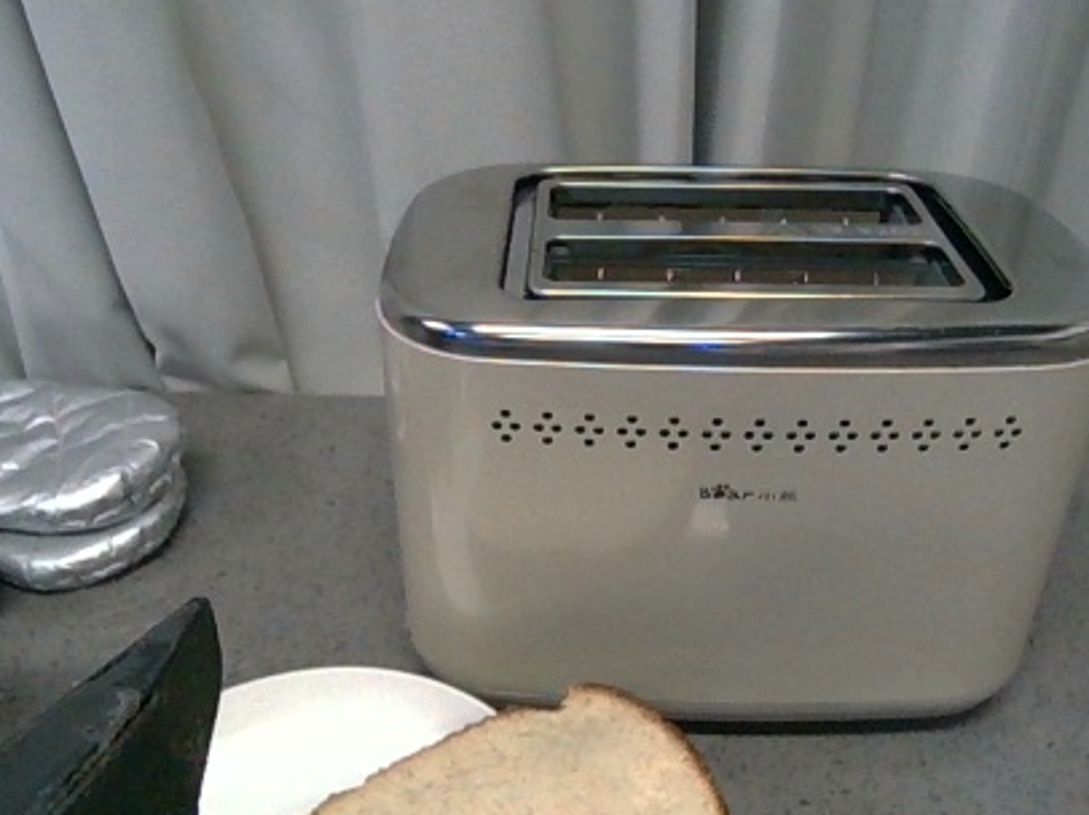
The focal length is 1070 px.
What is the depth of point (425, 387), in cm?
34.9
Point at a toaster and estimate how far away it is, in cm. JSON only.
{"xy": [744, 430], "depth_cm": 34.3}
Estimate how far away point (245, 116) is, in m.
0.58
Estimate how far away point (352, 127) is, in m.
0.57
